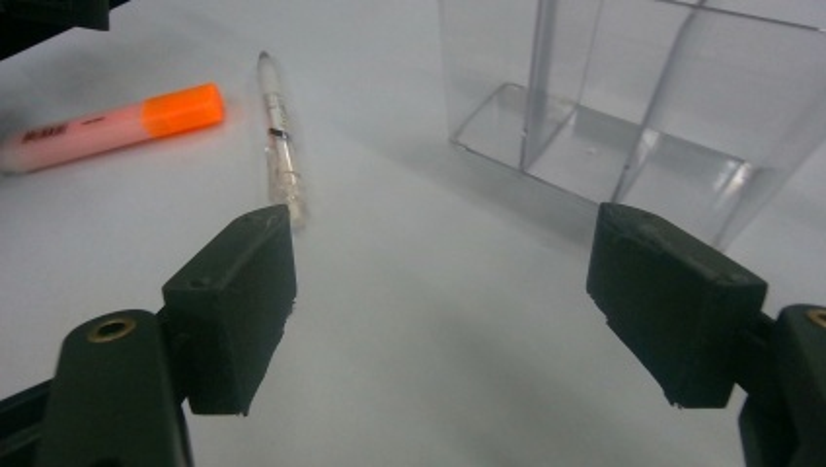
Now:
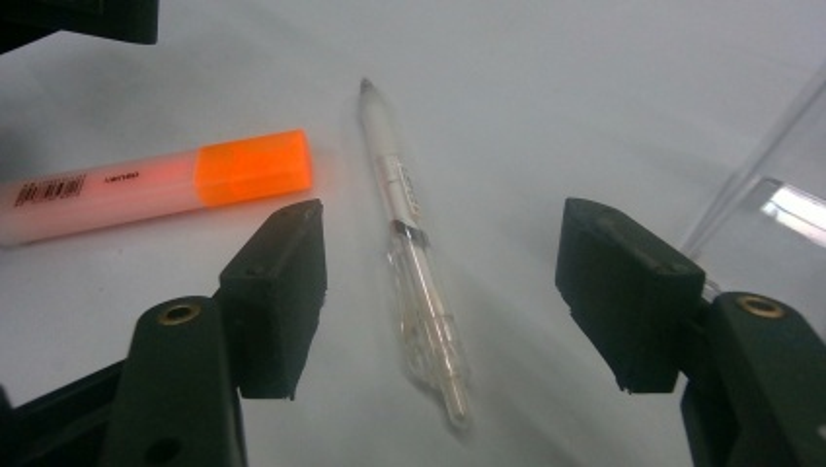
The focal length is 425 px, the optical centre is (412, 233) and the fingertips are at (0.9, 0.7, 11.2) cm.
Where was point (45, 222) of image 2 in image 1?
[43, 154]
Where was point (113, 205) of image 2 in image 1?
[89, 139]
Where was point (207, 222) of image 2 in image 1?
[154, 150]
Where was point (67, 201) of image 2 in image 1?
[57, 138]
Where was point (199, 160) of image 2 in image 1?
[144, 107]
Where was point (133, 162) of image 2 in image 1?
[100, 112]
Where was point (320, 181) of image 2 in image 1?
[229, 116]
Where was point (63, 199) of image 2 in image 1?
[54, 137]
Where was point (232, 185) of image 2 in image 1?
[168, 122]
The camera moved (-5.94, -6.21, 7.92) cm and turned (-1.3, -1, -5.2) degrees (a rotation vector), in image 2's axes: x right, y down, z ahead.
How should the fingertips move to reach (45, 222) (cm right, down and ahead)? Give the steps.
Same point in image 1: (43, 154)
Lens distortion: small
With the camera's turn undone = (43, 154) rotated by (1.3, 1, 5.2) degrees = (63, 113)
Parallax in y = 113 - 222 = -109 px
Pixels from centre = 113 - 233 = -120 px
Depth = (focal length * move down - pixels from centre * move ahead) / parallax = (425 * (-6.21) - (-120) * 7.92) / (-109) = (-2639.25 - (-950.4)) / (-109) = -1688.85 / (-109) = 15.5 cm
Right of the camera = (x - centre x) * depth / focal length = (45 - 412) * 15.5 / 425 = -13.4 cm
Down from the camera = (y - centre y) * depth / focal length = (222 - 233) * 15.5 / 425 = -0.4 cm
From the fingertips = (right, down, depth) - fingertips = (-13.4, -0.4, 15.5) - (0.9, 0.7, 11.2) = (-14.3, -1.1, 4.3) cm
Between the fingers? no
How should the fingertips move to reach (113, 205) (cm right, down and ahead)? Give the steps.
Same point in image 1: (89, 139)
Lens distortion: small
With the camera's turn undone = (89, 139) rotated by (1.3, 1, 5.2) degrees = (109, 102)
Parallax in y = 102 - 205 = -103 px
Pixels from centre = 102 - 233 = -131 px
Depth = (focal length * move down - pixels from centre * move ahead) / parallax = (425 * (-6.21) - (-131) * 7.92) / (-103) = (-2639.25 - (-1037.52)) / (-103) = -1601.73 / (-103) = 15.6 cm
Right of the camera = (x - centre x) * depth / focal length = (113 - 412) * 15.6 / 425 = -11.0 cm
Down from the camera = (y - centre y) * depth / focal length = (205 - 233) * 15.6 / 425 = -1.0 cm
From the fingertips = (right, down, depth) - fingertips = (-11.0, -1.0, 15.6) - (0.9, 0.7, 11.2) = (-11.9, -1.7, 4.4) cm
Between the fingers? no
